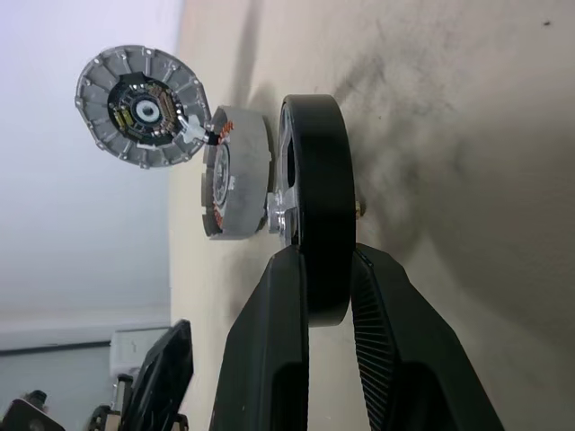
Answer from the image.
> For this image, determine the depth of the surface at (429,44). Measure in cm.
10.0 cm
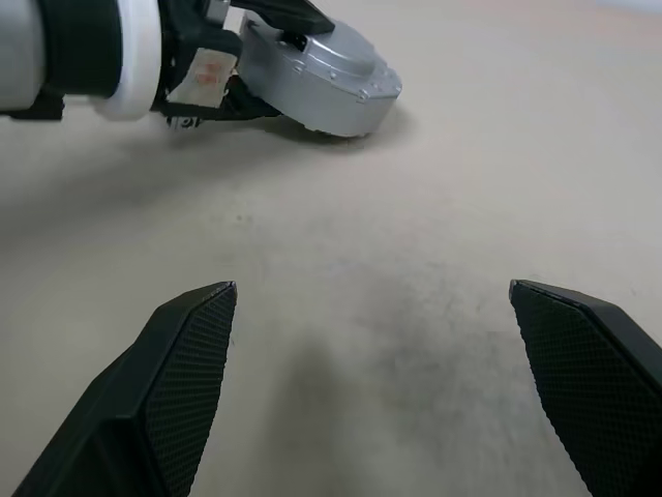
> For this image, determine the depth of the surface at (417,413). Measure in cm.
12.1 cm
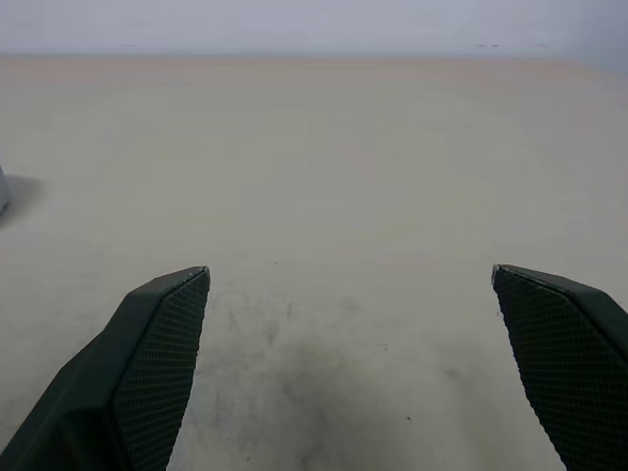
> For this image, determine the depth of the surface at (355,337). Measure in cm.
15.0 cm
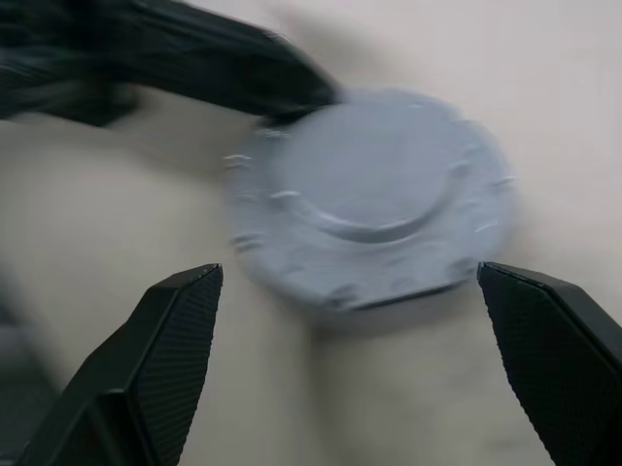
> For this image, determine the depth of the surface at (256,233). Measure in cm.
12.5 cm
